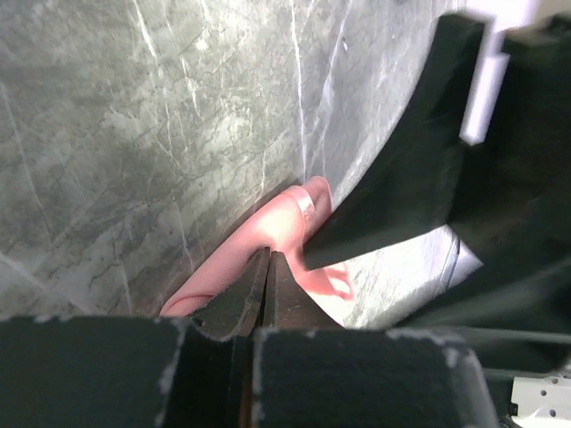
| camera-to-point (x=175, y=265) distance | 11.9 centimetres |
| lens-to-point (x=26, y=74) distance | 7.5 centimetres |
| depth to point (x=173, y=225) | 11.5 centimetres |
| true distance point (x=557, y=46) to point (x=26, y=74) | 14.9 centimetres |
